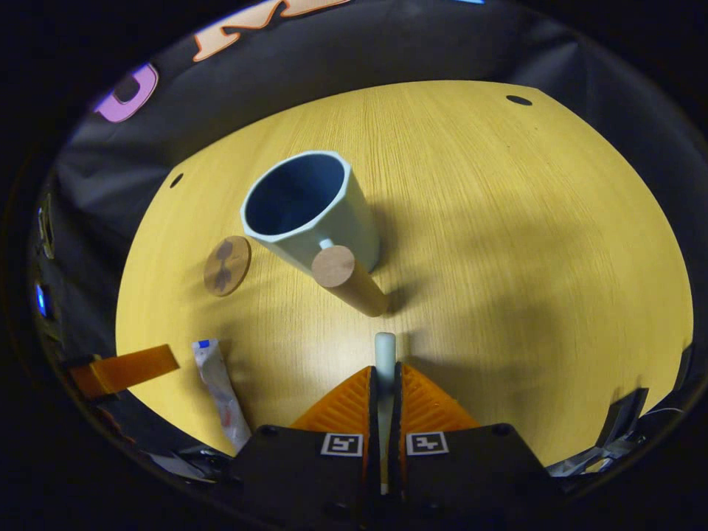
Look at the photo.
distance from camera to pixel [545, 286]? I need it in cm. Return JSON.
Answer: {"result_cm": 15.0}
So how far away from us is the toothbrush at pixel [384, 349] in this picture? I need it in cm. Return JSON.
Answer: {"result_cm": 13.1}
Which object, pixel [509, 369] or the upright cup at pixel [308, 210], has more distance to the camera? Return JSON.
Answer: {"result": "upright cup at pixel [308, 210]"}
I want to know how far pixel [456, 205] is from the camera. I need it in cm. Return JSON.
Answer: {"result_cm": 20.6}
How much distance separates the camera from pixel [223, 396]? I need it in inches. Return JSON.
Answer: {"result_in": 7.1}
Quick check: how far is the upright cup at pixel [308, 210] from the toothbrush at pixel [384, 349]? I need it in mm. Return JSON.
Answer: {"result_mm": 144}
